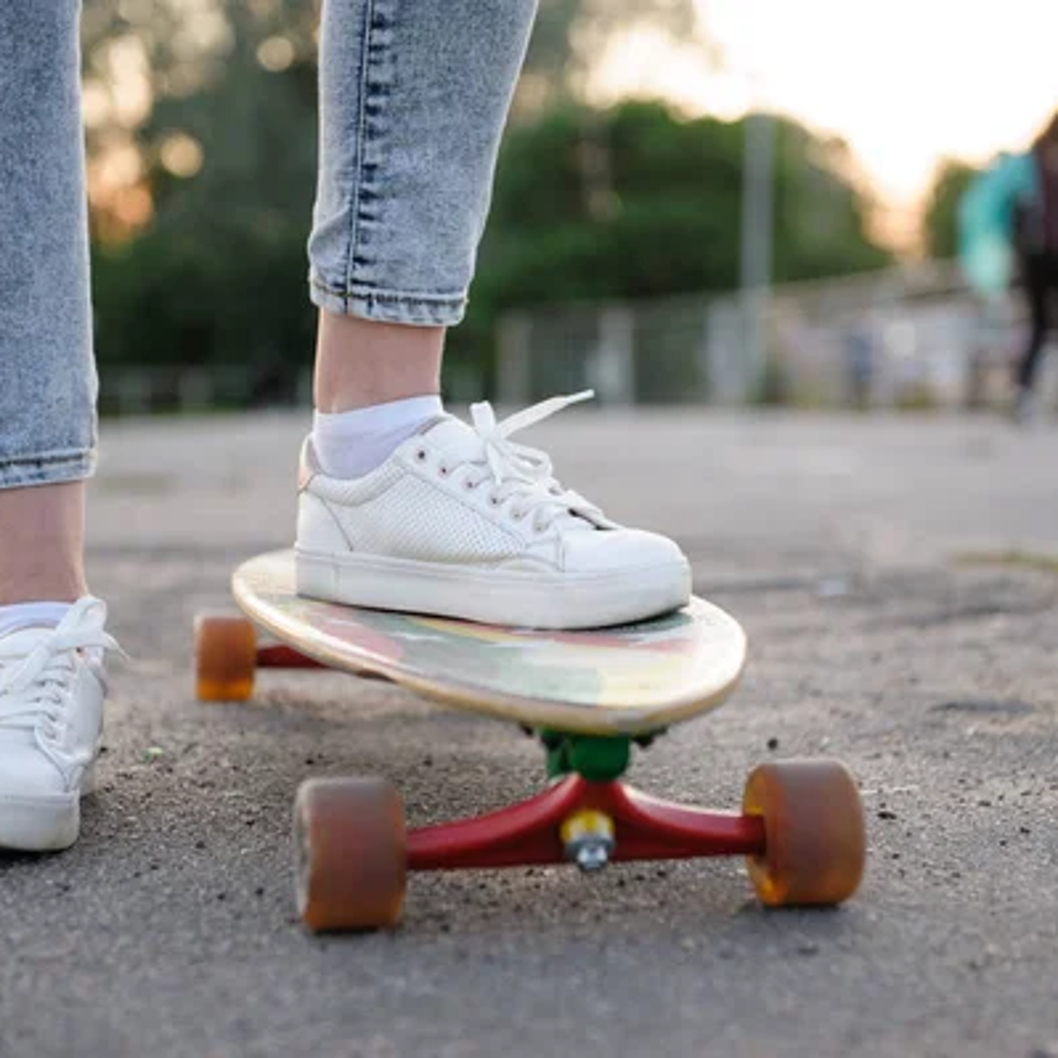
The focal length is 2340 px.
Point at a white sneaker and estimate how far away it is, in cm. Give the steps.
Position in the image: (478, 534)
Edges: (298, 507), (688, 568)
Apparent size = √((688 - 298)² + (568 - 507)²) = 395 px
Physical size ≈ 24.2 cm
Distance = focal length · physical size / apparent size = 2340 · 24.2 / 395 = 143.4 cm
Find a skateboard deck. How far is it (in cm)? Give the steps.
Position in the image: (513, 658)
Edges: (242, 611), (730, 690)
Apparent size = √((730 - 242)² + (690 - 611)²) = 494 px
Physical size ≈ 27.6 cm
Distance = focal length · physical size / apparent size = 2340 · 27.6 / 494 = 130.7 cm
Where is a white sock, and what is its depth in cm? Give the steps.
Position in the image: (367, 433)
Edges: (316, 454), (438, 404)
Apparent size = √((438 - 316)² + (454 - 404)²) = 132 px
Physical size ≈ 8.4 cm
Distance = focal length · physical size / apparent size = 2340 · 8.4 / 132 = 148.9 cm
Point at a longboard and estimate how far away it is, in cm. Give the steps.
Position in the image: (571, 733)
Edges: (200, 685), (863, 818)
Apparent size = √((863 - 200)² + (818 - 685)²) = 676 px
Physical size ≈ 36.6 cm
Distance = focal length · physical size / apparent size = 2340 · 36.6 / 676 = 126.7 cm
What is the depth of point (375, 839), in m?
1.23
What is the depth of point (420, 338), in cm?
148.1
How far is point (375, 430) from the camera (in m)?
1.48
